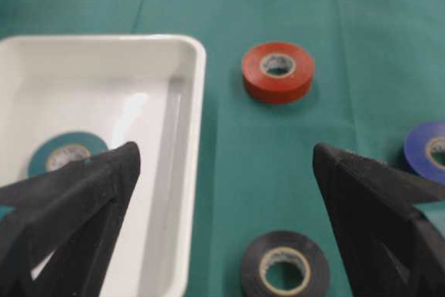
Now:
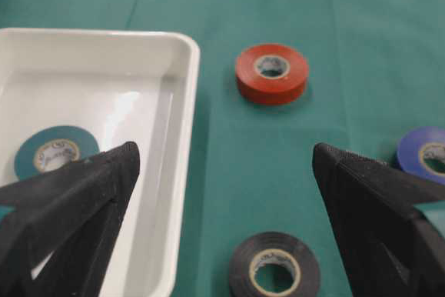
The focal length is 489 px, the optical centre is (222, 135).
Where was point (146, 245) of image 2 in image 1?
[158, 247]
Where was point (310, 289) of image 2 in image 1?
[320, 287]
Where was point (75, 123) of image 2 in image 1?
[86, 128]
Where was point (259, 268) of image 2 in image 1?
[269, 266]
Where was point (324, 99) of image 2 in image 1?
[330, 96]
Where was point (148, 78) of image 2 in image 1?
[156, 80]
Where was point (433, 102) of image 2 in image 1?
[439, 96]
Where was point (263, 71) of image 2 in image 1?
[269, 70]
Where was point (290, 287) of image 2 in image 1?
[300, 285]
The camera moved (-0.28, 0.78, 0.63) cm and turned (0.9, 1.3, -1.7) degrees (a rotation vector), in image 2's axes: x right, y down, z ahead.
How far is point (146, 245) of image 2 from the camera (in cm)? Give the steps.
Same point in image 1: (158, 247)
Lens distortion: small
Corrected for the turn = (158, 247) rotated by (-0.9, -1.3, 1.7) degrees = (143, 253)
Parallax in y = 253 - 245 = 8 px, too small to triangulate
Estimated depth ~ 39.0 cm
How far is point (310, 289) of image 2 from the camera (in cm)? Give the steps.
Same point in image 1: (320, 287)
Lens distortion: small
Corrected for the turn = (320, 287) rotated by (-0.9, -1.3, 1.7) degrees = (304, 297)
Parallax in y = 297 - 289 = 8 px, too small to triangulate
Estimated depth ~ 35.0 cm
